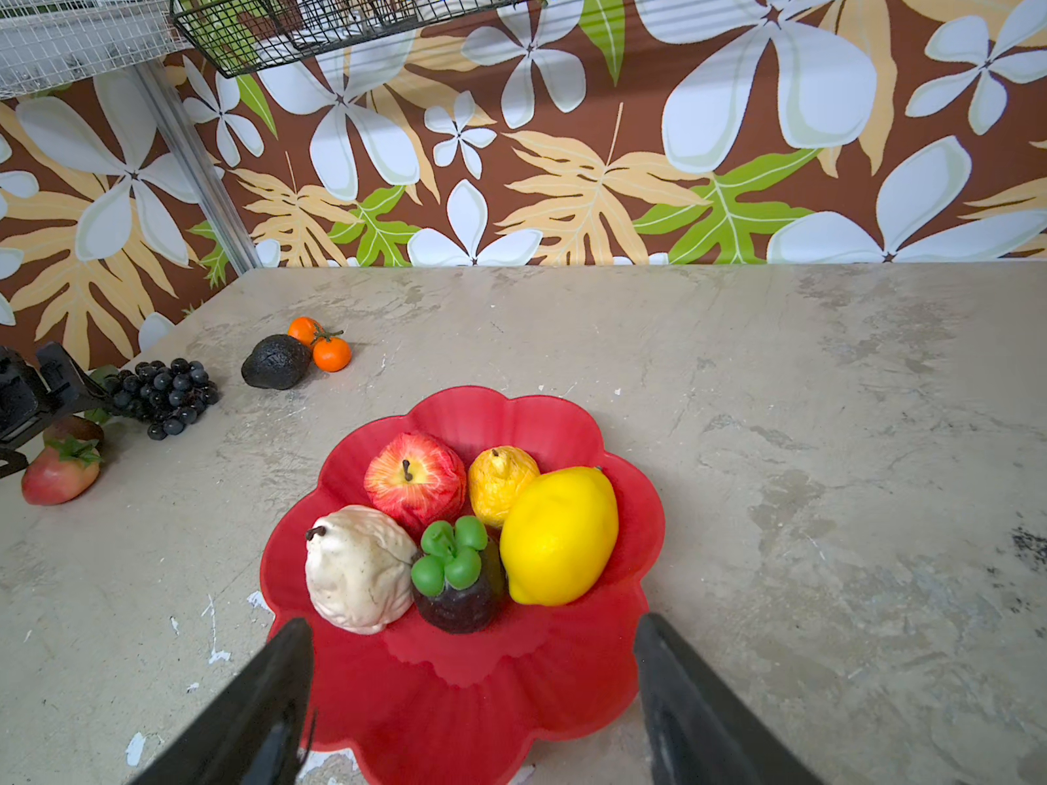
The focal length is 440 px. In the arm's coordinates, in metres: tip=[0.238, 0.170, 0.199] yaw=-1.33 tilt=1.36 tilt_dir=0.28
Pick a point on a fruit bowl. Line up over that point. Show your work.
Fruit bowl: pixel (453, 685)
Spot straight below the gripper: below the image
Error right in the image ≈ -0.048 m
Error up in the image ≈ 0.059 m
Image right, in the arm's axes = (cos(yaw), sin(yaw)) = (cos(-1.33), sin(-1.33)) = (0.238, -0.971)
Image up, in the arm's axes = (-sin(yaw), cos(yaw)) = (0.971, 0.238)
Move = error right × image right + error up × image up = -0.048 × (0.238, -0.971) + 0.059 × (0.971, 0.238) = (0.046, 0.061) m
Target = tip + move = (0.238, 0.170) + (0.046, 0.061) = (0.284, 0.231) m
Length of the move = √(0.046² + 0.061²) = 0.076 m
Lined up before the move (within 0.02 m)? 0.076 ≥ 0.02, so no
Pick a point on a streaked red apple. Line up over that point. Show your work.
Streaked red apple: pixel (413, 478)
Spot straight below the gripper: below the image
Error right in the image ≈ -0.061 m
Error up in the image ≈ 0.155 m
Image right, in the arm's axes = (cos(yaw), sin(yaw)) = (cos(-1.33), sin(-1.33)) = (0.238, -0.971)
Image up, in the arm's axes = (-sin(yaw), cos(yaw)) = (0.971, 0.238)
Move = error right × image right + error up × image up = -0.061 × (0.238, -0.971) + 0.155 × (0.971, 0.238) = (0.136, 0.096) m
Target = tip + move = (0.238, 0.170) + (0.136, 0.096) = (0.374, 0.266) m
Length of the move = √(0.136² + 0.096²) = 0.166 m
Lined up before the move (within 0.02 m)? 0.166 ≥ 0.02, so no
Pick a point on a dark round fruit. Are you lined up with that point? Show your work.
Dark round fruit: pixel (459, 576)
Spot straight below the gripper: below the image
Error right in the image ≈ -0.032 m
Error up in the image ≈ 0.090 m
Image right, in the arm's axes = (cos(yaw), sin(yaw)) = (cos(-1.33), sin(-1.33)) = (0.238, -0.971)
Image up, in the arm's axes = (-sin(yaw), cos(yaw)) = (0.971, 0.238)
Move = error right × image right + error up × image up = -0.032 × (0.238, -0.971) + 0.090 × (0.971, 0.238) = (0.080, 0.052) m
Target = tip + move = (0.238, 0.170) + (0.080, 0.052) = (0.318, 0.222) m
Length of the move = √(0.080² + 0.052²) = 0.095 m
Lined up (within 0.02 m)? 0.095 ≥ 0.02, so no
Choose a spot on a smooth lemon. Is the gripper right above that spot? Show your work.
Smooth lemon: pixel (559, 536)
Spot straight below the gripper: below the image
Error right in the image ≈ 0.027 m
Error up in the image ≈ 0.103 m
Image right, in the arm's axes = (cos(yaw), sin(yaw)) = (cos(-1.33), sin(-1.33)) = (0.238, -0.971)
Image up, in the arm's axes = (-sin(yaw), cos(yaw)) = (0.971, 0.238)
Move = error right × image right + error up × image up = 0.027 × (0.238, -0.971) + 0.103 × (0.971, 0.238) = (0.106, -0.002) m
Target = tip + move = (0.238, 0.170) + (0.106, -0.002) = (0.344, 0.168) m
Length of the move = √(0.106² + (-0.002)²) = 0.106 m
Lined up (within 0.02 m)? 0.106 ≥ 0.02, so no
